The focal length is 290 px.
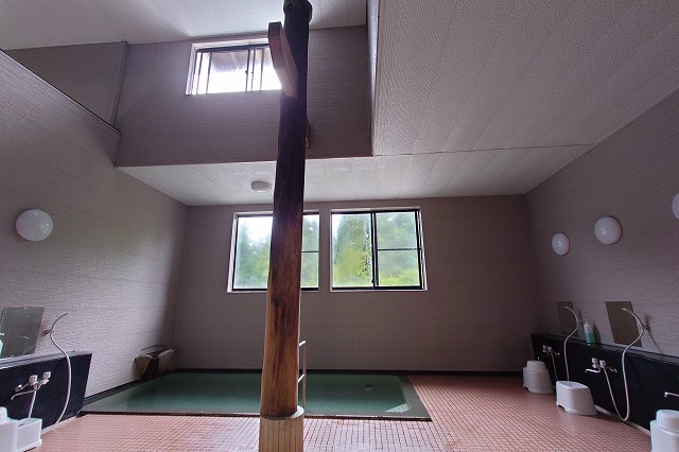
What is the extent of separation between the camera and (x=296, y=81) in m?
1.95

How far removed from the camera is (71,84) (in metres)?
3.33

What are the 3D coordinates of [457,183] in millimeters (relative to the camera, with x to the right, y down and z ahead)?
(1418, -515, 3527)

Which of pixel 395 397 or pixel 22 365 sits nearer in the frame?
pixel 22 365

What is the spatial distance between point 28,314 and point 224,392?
5.98 feet

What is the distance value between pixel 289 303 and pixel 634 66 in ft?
8.05

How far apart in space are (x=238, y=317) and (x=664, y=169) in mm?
4343

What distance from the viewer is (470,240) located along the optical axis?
3852 millimetres

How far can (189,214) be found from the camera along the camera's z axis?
427 cm

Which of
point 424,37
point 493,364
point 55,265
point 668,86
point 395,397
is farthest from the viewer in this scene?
point 493,364

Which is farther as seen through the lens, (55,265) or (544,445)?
(55,265)

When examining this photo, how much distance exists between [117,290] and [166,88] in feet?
7.31

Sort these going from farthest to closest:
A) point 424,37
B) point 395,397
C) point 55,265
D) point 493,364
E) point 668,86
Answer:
1. point 493,364
2. point 395,397
3. point 55,265
4. point 668,86
5. point 424,37

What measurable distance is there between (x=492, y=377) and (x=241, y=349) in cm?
310

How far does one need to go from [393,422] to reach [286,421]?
1.08m

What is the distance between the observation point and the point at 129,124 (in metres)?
3.13

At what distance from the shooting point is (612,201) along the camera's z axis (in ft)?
8.03

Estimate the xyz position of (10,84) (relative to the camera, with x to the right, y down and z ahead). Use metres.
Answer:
(-2.38, -1.02, 2.12)

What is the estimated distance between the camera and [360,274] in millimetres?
3977

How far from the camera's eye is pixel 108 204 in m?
2.90

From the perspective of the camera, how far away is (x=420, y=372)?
11.7 ft

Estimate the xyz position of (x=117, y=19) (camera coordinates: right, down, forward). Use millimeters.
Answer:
(-2421, -2247, 3205)

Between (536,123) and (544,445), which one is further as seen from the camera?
(536,123)
